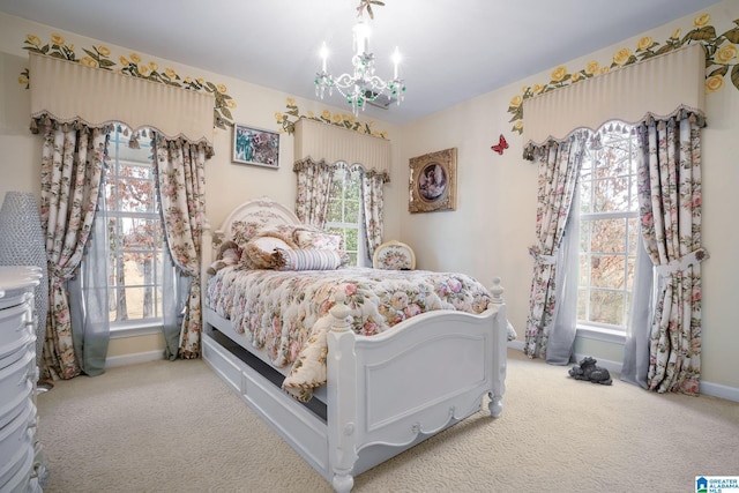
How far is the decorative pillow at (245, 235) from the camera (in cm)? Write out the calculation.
Opposite edges: (231, 226), (264, 226)
True size ≈ 29.6 cm
Size in the image = 264 − 231 = 33 px
Focal length ≈ 350 px
Depth = focal length × true size / size in the image = 350 × 29.6 / 33 = 313.9 cm
